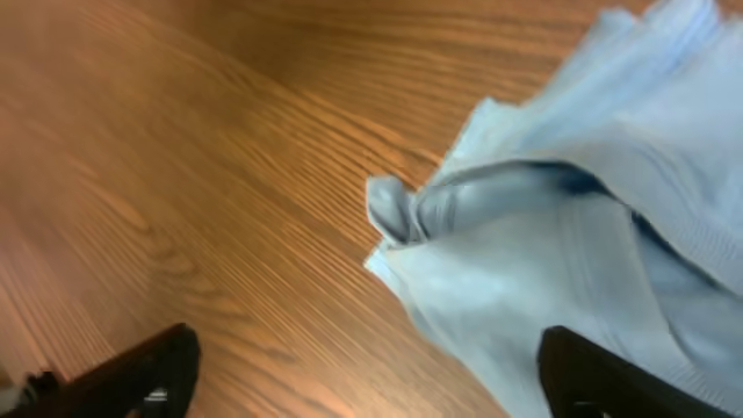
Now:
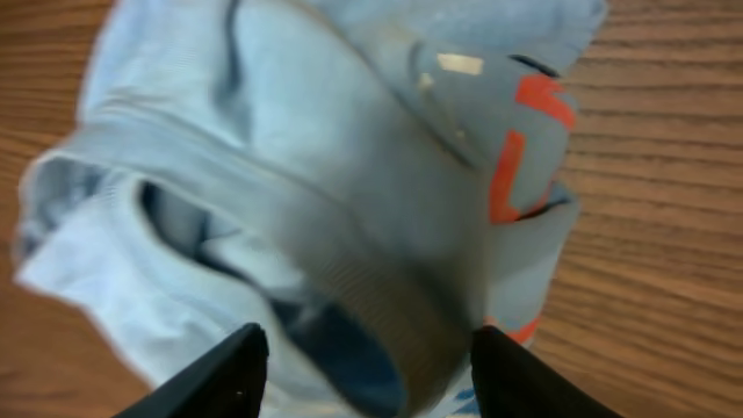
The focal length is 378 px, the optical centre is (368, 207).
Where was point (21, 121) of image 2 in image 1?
[359, 104]
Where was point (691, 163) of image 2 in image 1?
out of view
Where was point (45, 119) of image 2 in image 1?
[384, 108]
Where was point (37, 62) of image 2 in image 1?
[399, 60]
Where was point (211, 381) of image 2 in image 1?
on the gripper
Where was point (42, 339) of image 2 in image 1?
[283, 296]
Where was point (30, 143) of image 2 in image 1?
[358, 124]
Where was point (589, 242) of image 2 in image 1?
out of view
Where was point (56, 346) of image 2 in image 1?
[294, 307]
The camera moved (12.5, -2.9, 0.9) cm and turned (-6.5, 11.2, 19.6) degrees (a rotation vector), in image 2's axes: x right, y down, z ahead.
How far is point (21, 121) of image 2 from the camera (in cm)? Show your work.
Match in image 1: (359, 104)
Lens distortion: small
With the camera's turn undone = (359, 104) rotated by (6.5, -11.2, -19.6) degrees = (239, 75)
Parallax in x = 239 - 21 = 218 px
Pixels from centre = 239 - 368 = -129 px
Depth = (focal length * move right - pixels from centre * move ahead) / parallax = (378 * 12.5 - (-129) * 0.9) / 218 = (4725 - (-116.1)) / 218 = 4841.1 / 218 = 22.2 cm
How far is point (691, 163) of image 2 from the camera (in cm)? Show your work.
Match in image 1: out of view, so can't triangulate
Estimated depth ≈ 14.4 cm
